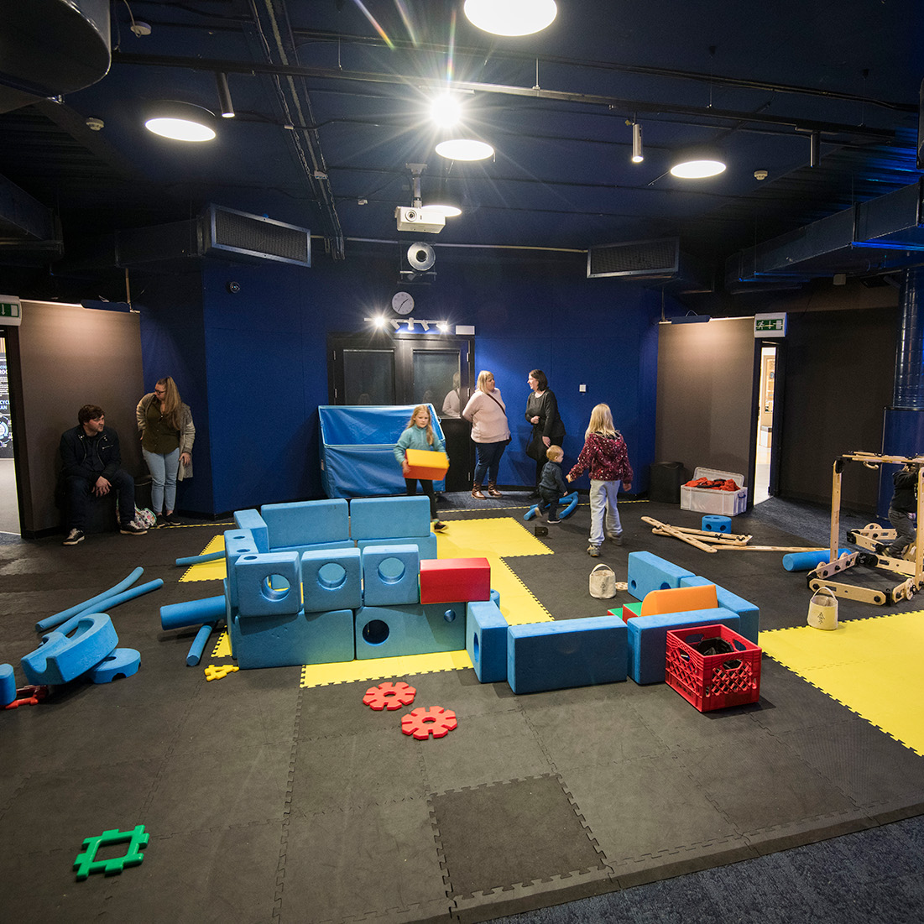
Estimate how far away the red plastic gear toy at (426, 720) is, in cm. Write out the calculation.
Edges: (401, 727), (457, 722)
Physical span ≈ 33.5 cm
Span in pixels = √((457 - 401)² + (727 - 722)²) = 56 px
Focal length ≈ 650 px
Distance from the camera = focal length × physical span / span in pixels = 650 × 33.5 / 56 = 388.8 cm
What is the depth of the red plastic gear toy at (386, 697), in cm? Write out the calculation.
Edges: (363, 697), (415, 696)
Physical span ≈ 33.2 cm
Span in pixels = √((415 - 363)² + (697 - 696)²) = 52 px
Distance from the camera = focal length × physical span / span in pixels = 650 × 33.2 / 52 = 415.0 cm
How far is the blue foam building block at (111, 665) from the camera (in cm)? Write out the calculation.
Edges: (88, 672), (140, 657)
Physical span ≈ 37.7 cm
Span in pixels = √((140 - 88)² + (672 - 657)²) = 54 px
Distance from the camera = focal length × physical span / span in pixels = 650 × 37.7 / 54 = 453.8 cm
